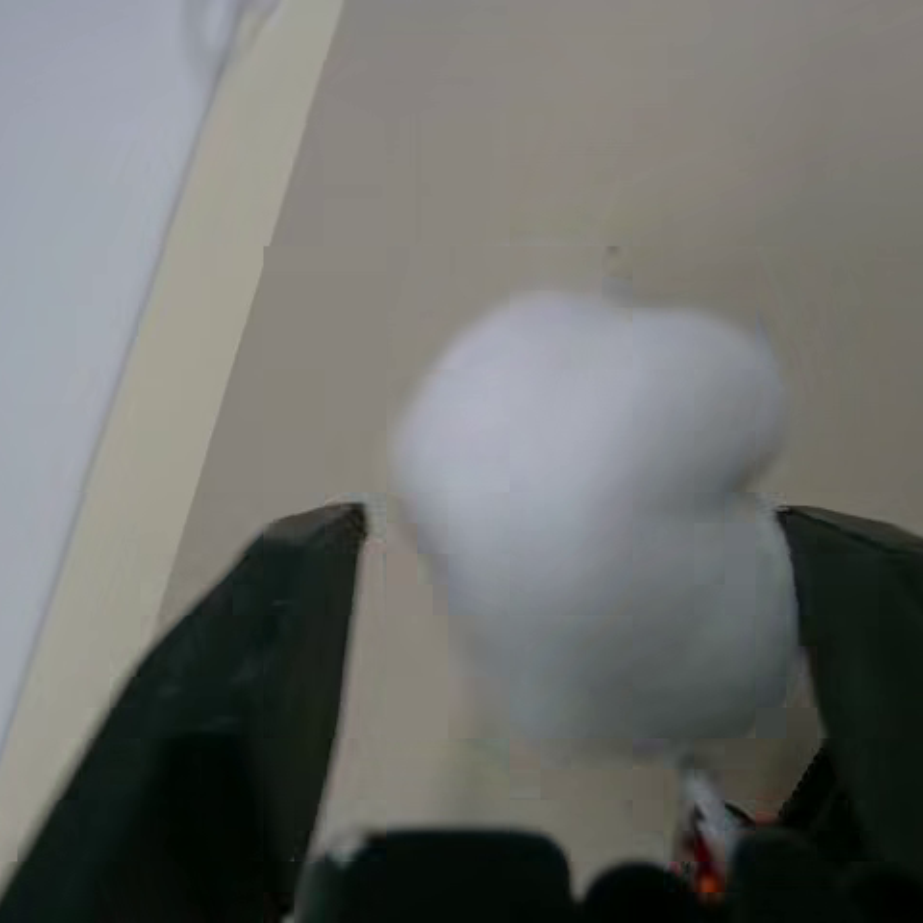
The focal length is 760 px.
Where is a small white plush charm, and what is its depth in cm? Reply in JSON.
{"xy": [579, 450], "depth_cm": 8.3}
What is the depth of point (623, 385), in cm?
8.5
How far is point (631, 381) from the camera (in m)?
0.09
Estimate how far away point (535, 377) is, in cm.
8.8
